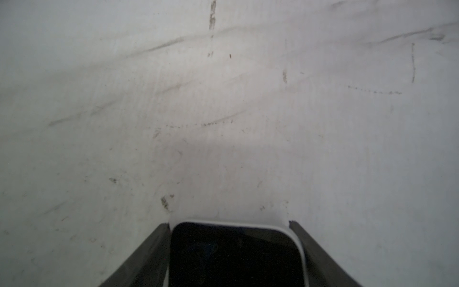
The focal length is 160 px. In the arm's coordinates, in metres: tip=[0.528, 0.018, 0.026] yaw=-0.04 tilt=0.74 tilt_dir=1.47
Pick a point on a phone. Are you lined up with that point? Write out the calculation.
Phone: at (236, 256)
Going straight down, the gripper lands at: (227, 232)
Offset right in the image ≈ 0.004 m
Offset up in the image ≈ -0.011 m
Image right, in the arm's axes = (cos(yaw), sin(yaw)) = (cos(-0.04), sin(-0.04)) = (0.999, -0.040)
Image up, in the arm's axes = (-sin(yaw), cos(yaw)) = (0.040, 0.999)
Move = offset right × image right + offset up × image up = 0.004 × (0.999, -0.040) + (-0.011) × (0.040, 0.999) = (0.004, -0.011) m
Target = tip + move = (0.528, 0.018) + (0.004, -0.011) = (0.532, 0.007) m
Distance to move = √(0.004² + (-0.011)²) = 0.012 m
Lined up (within 0.02 m)? 0.012 < 0.02, so yes
